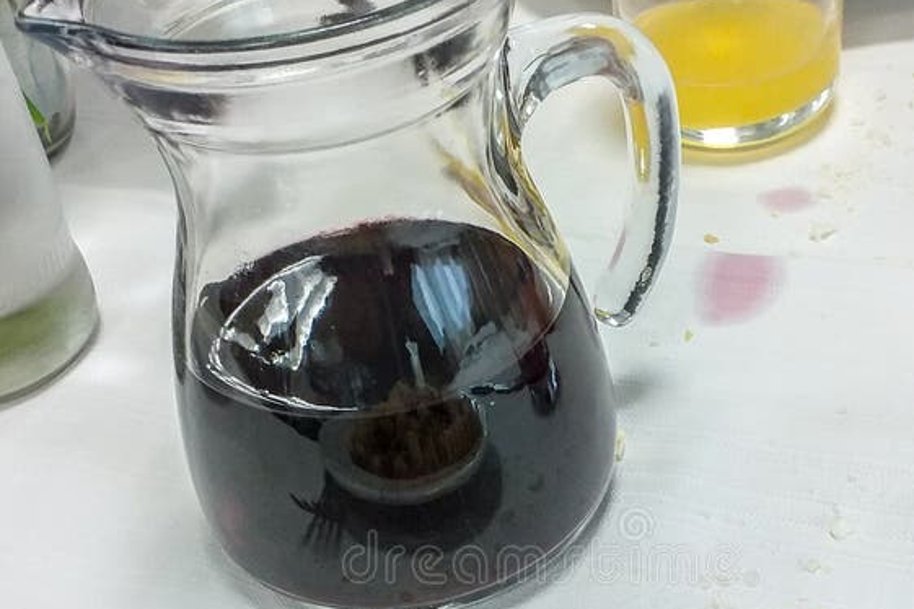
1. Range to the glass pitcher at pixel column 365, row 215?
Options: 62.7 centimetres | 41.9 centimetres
41.9 centimetres
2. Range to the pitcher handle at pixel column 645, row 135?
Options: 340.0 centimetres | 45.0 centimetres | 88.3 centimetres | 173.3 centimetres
45.0 centimetres
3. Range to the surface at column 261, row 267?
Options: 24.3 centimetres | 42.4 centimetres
42.4 centimetres
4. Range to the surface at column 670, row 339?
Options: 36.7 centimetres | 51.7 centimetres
51.7 centimetres
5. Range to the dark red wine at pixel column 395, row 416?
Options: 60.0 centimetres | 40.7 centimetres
40.7 centimetres
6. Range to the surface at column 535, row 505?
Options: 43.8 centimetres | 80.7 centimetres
43.8 centimetres
